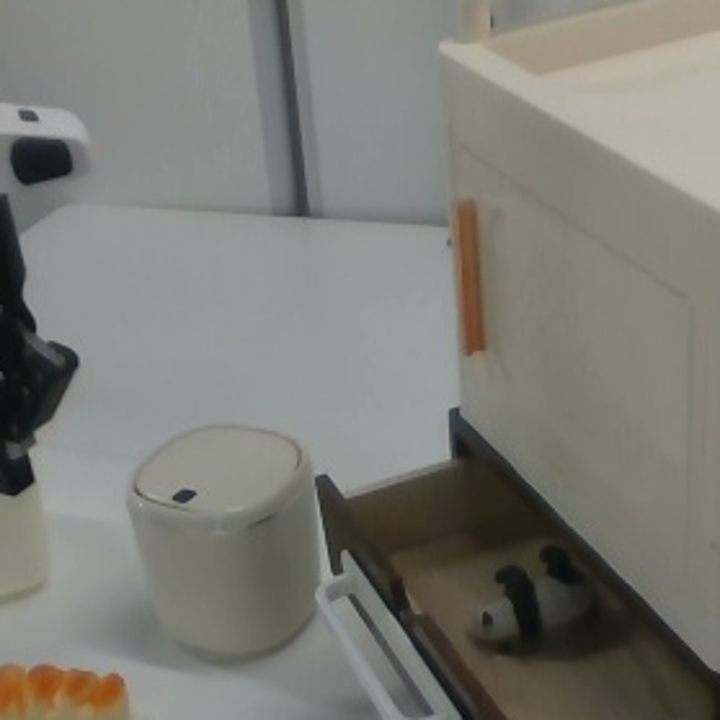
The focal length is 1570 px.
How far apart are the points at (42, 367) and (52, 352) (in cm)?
1.4
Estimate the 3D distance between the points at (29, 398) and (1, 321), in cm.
4.6
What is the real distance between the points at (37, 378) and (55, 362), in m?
0.013
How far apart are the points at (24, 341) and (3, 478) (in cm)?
9.7
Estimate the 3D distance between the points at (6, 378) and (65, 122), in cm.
14.6
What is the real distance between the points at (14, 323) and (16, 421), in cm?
6.1
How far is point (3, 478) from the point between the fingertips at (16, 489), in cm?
1.7
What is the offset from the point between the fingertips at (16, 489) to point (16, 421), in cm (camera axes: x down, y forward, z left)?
-3.6, -4.9, -0.7
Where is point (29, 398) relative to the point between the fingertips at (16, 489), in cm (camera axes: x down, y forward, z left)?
-4.8, -6.5, -1.7
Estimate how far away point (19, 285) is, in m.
0.866
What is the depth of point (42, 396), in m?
0.873
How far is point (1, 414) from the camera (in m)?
0.900
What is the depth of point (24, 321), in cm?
87.3
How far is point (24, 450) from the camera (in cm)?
92.5
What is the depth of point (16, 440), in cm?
91.5
